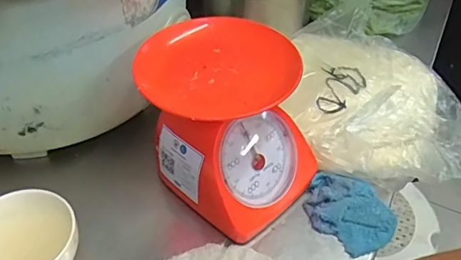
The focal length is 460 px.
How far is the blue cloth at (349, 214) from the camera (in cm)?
51.0
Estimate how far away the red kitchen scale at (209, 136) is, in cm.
50.4
